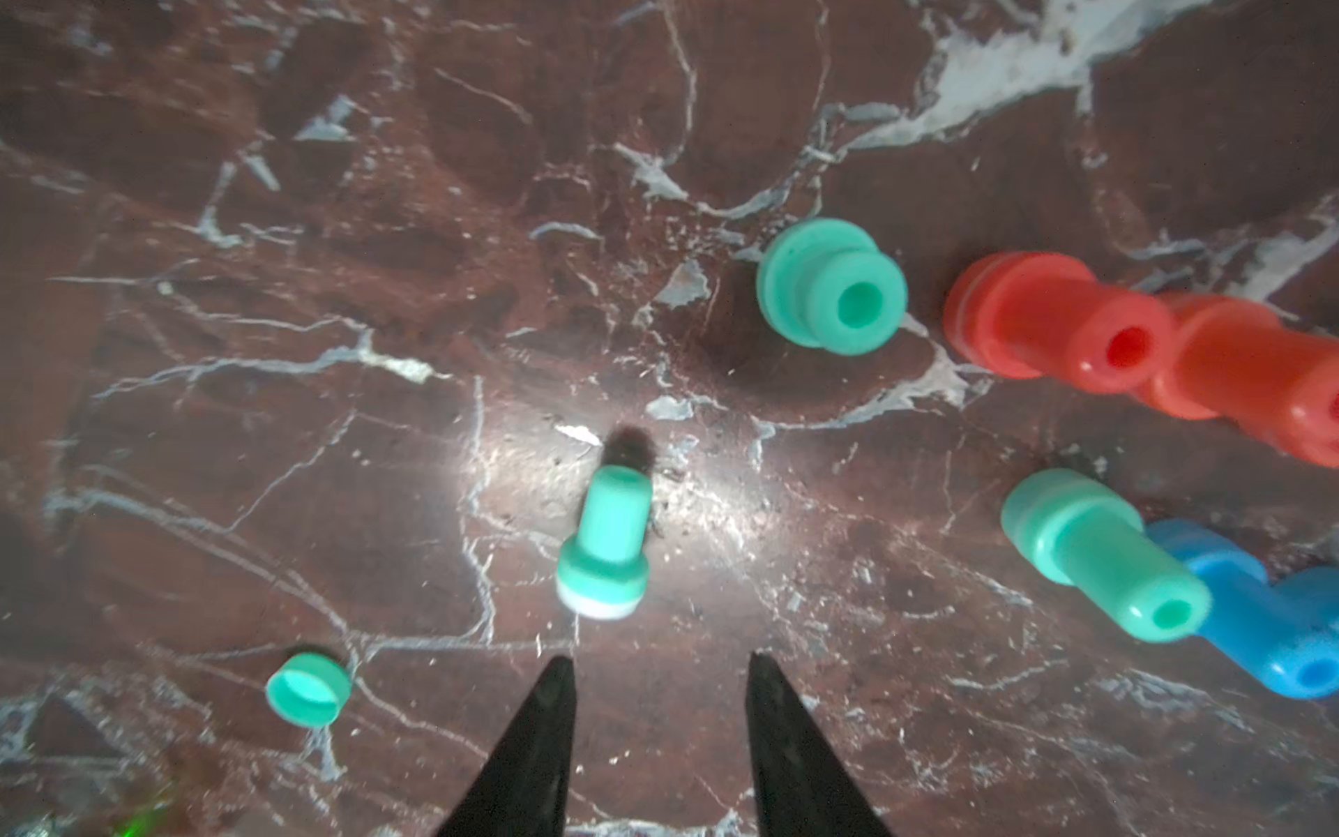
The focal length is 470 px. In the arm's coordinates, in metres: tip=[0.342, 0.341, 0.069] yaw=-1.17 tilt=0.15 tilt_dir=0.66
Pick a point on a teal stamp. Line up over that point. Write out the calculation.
Teal stamp: at (602, 540)
Where the gripper would land: (668, 528)
Offset right in the image ~ -0.017 m
Offset up in the image ~ 0.007 m (measured parallel to the ground, though from here the point appears below the landing spot)
Image right, in the arm's axes = (cos(yaw), sin(yaw)) = (cos(-1.17), sin(-1.17)) = (0.390, -0.921)
Image up, in the arm's axes = (-sin(yaw), cos(yaw)) = (0.921, 0.390)
Move = offset right * image right + offset up * image up = -0.017 * (0.390, -0.921) + 0.007 * (0.921, 0.390) = (0.000, 0.018) m
Goal = tip + move = (0.342, 0.341) + (0.000, 0.018) = (0.342, 0.359) m
Distance to move = sqrt(0.000**2 + 0.018**2) = 0.018 m
Lined up before the move (within 0.02 m)? 0.018 < 0.02, so yes
